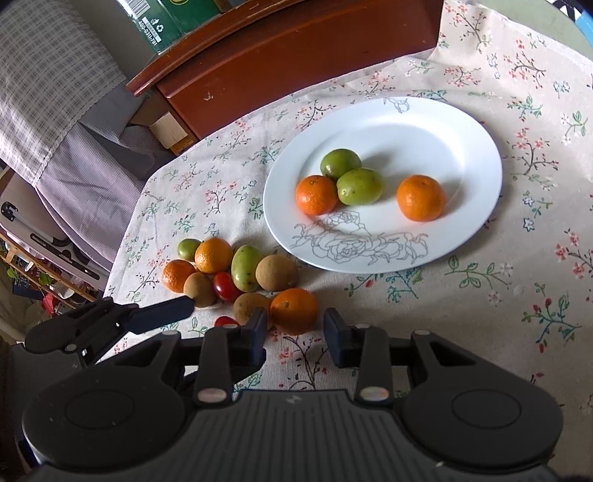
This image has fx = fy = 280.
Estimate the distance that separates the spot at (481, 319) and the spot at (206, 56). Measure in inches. ~15.9 in
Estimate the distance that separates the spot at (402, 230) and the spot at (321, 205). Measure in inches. ~2.4 in
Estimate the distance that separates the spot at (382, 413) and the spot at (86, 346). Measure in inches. ~6.4 in
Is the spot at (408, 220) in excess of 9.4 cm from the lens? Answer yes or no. Yes
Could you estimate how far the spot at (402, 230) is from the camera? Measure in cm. ~17.3 cm
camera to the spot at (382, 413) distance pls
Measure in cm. ~5.0 cm
